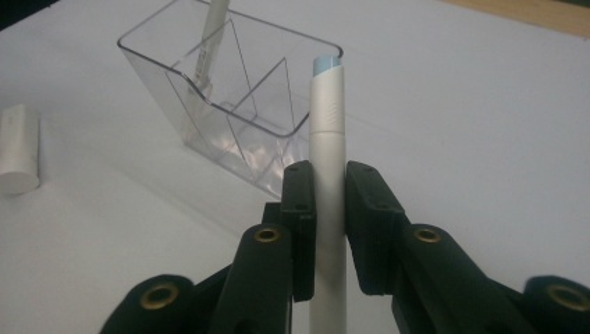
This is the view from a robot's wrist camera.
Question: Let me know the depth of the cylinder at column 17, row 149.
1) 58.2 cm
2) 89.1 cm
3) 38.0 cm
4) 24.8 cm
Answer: 4) 24.8 cm

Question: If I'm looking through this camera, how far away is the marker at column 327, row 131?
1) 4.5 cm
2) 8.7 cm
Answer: 2) 8.7 cm

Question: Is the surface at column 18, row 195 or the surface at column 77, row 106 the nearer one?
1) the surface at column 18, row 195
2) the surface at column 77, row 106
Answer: 1) the surface at column 18, row 195

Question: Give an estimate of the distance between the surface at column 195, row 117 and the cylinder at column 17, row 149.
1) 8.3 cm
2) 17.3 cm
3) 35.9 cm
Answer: 2) 17.3 cm

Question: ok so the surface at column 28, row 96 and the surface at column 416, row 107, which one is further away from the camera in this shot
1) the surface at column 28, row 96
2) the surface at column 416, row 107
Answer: 1) the surface at column 28, row 96

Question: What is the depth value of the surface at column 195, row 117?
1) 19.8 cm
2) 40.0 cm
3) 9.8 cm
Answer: 1) 19.8 cm

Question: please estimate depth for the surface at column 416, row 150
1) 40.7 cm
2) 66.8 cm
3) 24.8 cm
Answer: 3) 24.8 cm

